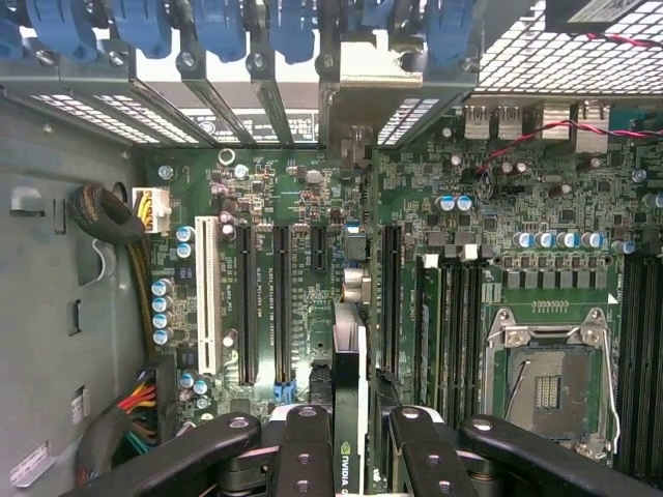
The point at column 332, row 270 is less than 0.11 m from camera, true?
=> no
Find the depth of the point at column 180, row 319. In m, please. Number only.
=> 0.231
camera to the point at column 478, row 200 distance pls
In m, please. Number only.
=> 0.232
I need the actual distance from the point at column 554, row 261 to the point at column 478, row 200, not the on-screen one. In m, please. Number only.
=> 0.058
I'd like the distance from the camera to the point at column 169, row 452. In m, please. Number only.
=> 0.079
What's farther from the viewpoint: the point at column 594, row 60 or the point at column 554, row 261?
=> point at column 554, row 261
